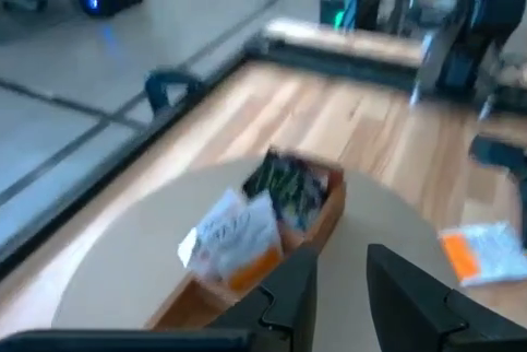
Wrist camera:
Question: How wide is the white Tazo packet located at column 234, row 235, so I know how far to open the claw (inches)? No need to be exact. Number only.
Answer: 2

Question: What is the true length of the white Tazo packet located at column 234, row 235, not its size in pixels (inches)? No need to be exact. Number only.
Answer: 3

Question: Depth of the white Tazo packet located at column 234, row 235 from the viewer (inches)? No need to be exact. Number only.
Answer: 11

